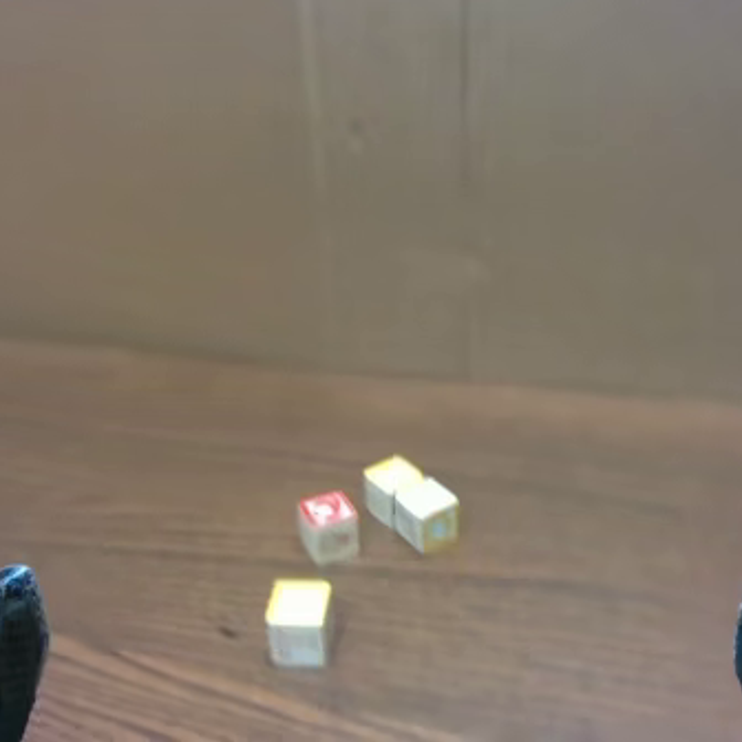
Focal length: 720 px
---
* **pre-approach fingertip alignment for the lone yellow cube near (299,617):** 4.6 centimeters to the left / 21.0 centimeters down
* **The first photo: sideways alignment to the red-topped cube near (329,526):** 3.7 centimeters to the left
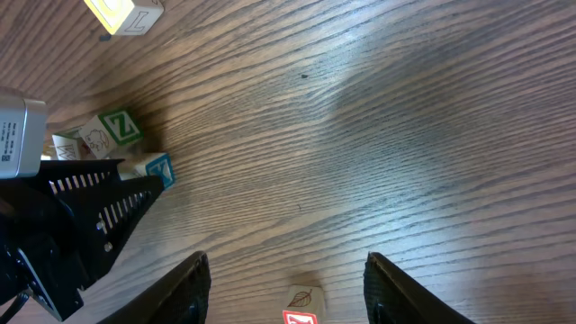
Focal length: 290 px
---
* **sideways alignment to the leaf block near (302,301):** 1.5 centimeters to the right
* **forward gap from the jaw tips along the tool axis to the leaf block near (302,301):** 10.9 centimeters
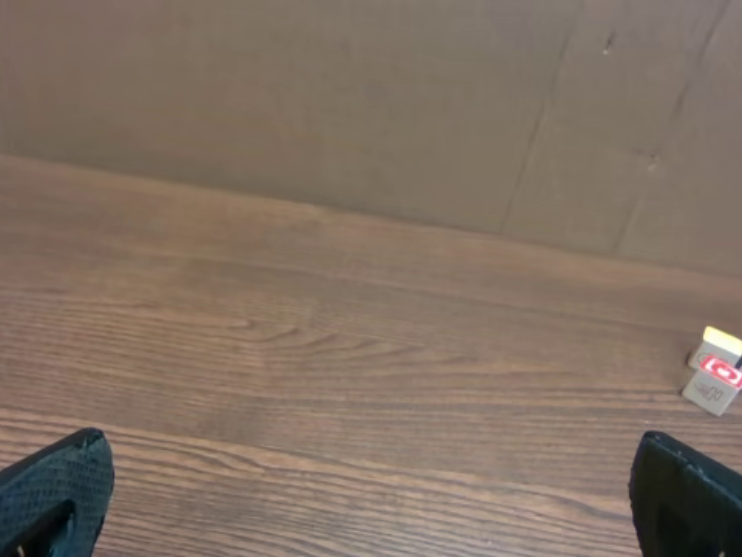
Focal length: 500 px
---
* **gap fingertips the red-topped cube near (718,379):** 40.0 centimeters
